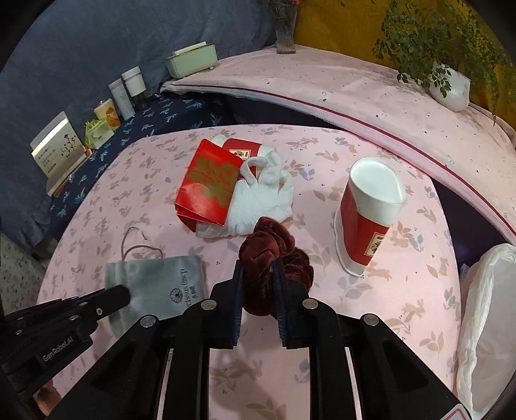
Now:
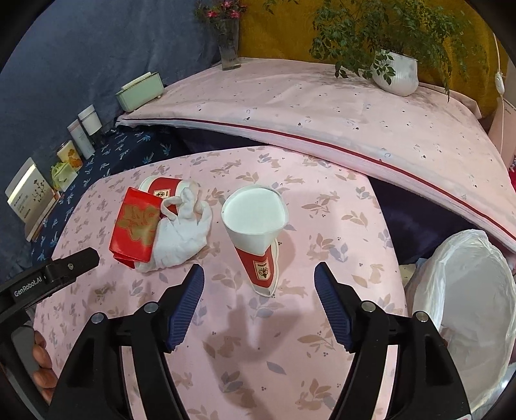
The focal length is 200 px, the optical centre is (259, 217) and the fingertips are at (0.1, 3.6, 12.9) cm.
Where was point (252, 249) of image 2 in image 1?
[381, 219]
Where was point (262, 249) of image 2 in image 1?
[390, 220]
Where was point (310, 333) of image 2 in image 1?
[393, 316]
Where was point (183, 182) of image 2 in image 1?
[266, 146]
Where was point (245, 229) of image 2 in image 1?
[380, 196]
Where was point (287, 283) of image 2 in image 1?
[374, 265]
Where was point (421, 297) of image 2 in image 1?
[473, 294]
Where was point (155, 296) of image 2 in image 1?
[222, 266]
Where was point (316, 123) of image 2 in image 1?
[392, 119]
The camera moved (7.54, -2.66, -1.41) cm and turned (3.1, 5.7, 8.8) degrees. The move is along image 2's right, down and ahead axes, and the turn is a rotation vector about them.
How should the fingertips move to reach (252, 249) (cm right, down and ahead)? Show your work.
Same point in image 1: (381, 219)
Lens distortion: too large to triangulate
Depth by eye ≈ 13.9 cm
Right of the camera = (x − centre x) × depth / focal length = (252 − 259) × 13.9 / 200 = -0.5 cm
Down from the camera = (y − centre y) × depth / focal length = (249 − 217) × 13.9 / 200 = 2.2 cm
Offset = (right, down, depth) − fingertips = (-0.5, 2.2, 13.9) − (0.1, 3.6, 12.9) = (-0.6, -1.4, 1.0) cm
Between the fingers? maybe
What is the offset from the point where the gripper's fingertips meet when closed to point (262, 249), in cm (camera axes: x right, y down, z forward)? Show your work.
Same point in image 1: (390, 220)
Lens distortion: too large to triangulate
Depth by eye ≈ 13.8 cm
Right of the camera = (x − centre x) × depth / focal length = (262 − 259) × 13.8 / 200 = 0.2 cm
Down from the camera = (y − centre y) × depth / focal length = (249 − 217) × 13.8 / 200 = 2.2 cm
Offset = (right, down, depth) − fingertips = (0.2, 2.2, 13.8) − (0.1, 3.6, 12.9) = (0.1, -1.4, 0.9) cm
Between the fingers? maybe
